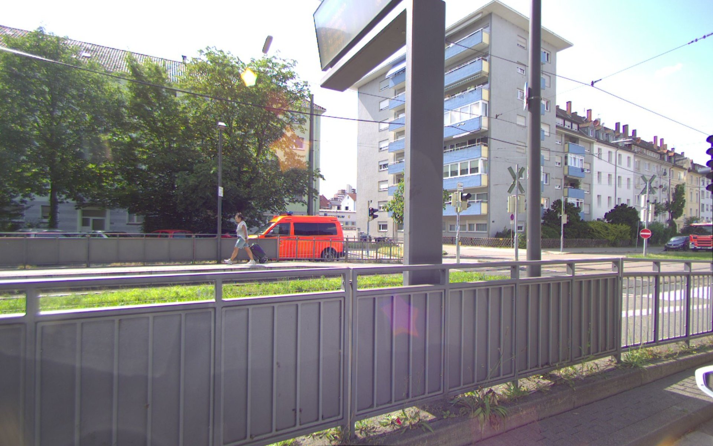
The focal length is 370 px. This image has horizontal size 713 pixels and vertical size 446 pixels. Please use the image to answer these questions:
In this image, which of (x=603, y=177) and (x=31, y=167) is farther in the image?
(x=603, y=177)

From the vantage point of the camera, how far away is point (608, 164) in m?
54.0

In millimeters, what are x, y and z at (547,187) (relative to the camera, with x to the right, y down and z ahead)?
(21868, -4245, 42422)

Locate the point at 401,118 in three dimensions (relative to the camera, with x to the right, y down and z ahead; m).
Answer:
(0.29, -0.71, 2.51)

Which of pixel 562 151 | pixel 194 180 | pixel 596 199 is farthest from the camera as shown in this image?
pixel 596 199

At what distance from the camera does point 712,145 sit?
856cm

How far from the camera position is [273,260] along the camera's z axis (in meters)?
12.2

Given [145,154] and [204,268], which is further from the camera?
[145,154]

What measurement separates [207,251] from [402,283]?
22.6 ft

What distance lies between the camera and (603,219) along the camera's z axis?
155ft

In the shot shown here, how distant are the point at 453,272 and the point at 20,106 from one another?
24.0 meters

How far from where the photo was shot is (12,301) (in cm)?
679

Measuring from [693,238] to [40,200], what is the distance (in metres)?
60.7

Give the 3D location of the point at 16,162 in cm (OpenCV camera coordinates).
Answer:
(-1649, -294, 1760)

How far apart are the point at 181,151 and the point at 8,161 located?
756 centimetres

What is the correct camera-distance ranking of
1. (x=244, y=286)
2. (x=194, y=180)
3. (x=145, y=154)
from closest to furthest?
(x=244, y=286), (x=194, y=180), (x=145, y=154)

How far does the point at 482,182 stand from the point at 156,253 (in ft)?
103

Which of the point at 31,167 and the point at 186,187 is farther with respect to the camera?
the point at 31,167

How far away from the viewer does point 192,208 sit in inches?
919

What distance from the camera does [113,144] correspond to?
792 inches

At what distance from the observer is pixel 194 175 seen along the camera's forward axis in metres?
19.1

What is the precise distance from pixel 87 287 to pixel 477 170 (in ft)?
110

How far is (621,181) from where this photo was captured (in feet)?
185
